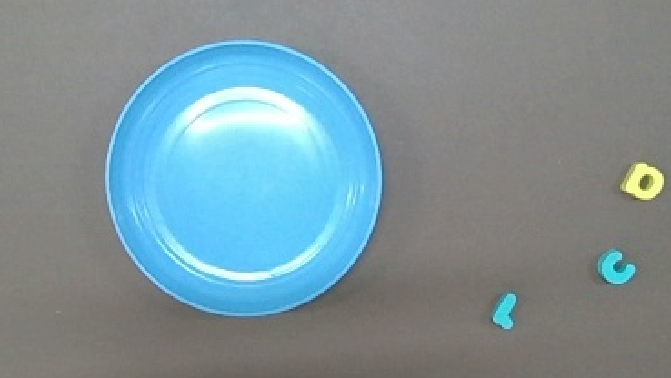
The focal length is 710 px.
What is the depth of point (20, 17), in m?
0.518
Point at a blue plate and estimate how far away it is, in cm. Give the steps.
Position in the image: (246, 180)
Edges: (106, 179), (382, 179)
Size in pixels = 382 - 106 = 276 px
Physical size ≈ 19.9 cm
Depth = focal length × physical size / size in pixels = 710 × 19.9 / 276 = 51.2 cm
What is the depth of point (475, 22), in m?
0.511
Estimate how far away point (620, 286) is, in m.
0.532
